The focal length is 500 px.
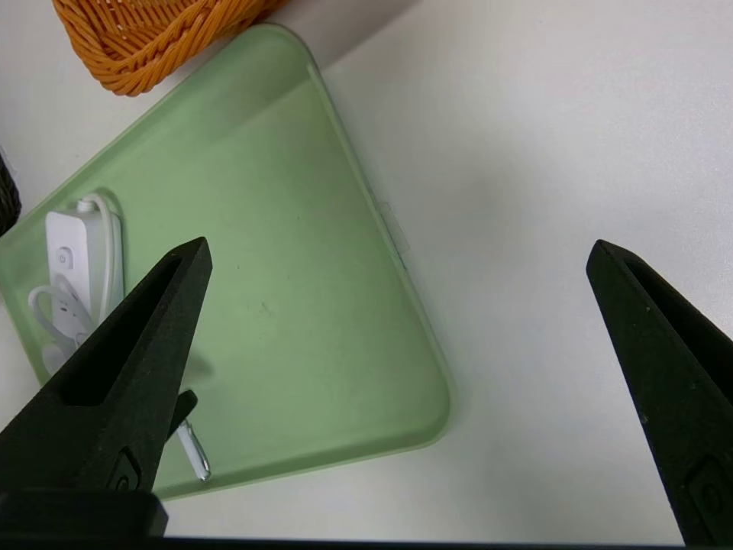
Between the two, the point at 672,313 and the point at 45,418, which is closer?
the point at 45,418

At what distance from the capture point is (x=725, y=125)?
0.709 feet

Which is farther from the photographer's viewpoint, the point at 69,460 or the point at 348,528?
the point at 348,528

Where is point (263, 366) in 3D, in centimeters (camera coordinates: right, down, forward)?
(-7.3, 6.4, 34.6)

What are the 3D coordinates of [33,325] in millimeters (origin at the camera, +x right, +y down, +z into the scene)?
(-313, 47, 455)

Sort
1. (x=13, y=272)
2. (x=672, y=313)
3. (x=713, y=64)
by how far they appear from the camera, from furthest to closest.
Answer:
(x=13, y=272), (x=713, y=64), (x=672, y=313)

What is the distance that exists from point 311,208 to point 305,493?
20.4cm

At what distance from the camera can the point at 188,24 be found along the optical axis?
0.705 ft

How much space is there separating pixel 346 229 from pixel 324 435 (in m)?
0.142

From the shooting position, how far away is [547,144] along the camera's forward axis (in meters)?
0.247

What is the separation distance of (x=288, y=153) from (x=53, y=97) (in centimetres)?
23.1

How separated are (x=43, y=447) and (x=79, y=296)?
353mm

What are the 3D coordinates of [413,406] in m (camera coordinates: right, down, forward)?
(0.028, 0.080, 0.303)

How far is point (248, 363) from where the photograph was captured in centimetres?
35.1

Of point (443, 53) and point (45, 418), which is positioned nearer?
point (45, 418)

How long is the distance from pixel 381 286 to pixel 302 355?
7.7cm

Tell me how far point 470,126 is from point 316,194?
0.100 meters

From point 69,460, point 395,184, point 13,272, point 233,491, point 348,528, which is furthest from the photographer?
point 13,272

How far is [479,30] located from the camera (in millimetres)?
250

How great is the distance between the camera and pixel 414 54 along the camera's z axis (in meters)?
0.265

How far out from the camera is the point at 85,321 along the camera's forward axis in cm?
37.0

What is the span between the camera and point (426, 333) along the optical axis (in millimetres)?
288

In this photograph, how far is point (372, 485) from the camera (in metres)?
0.329
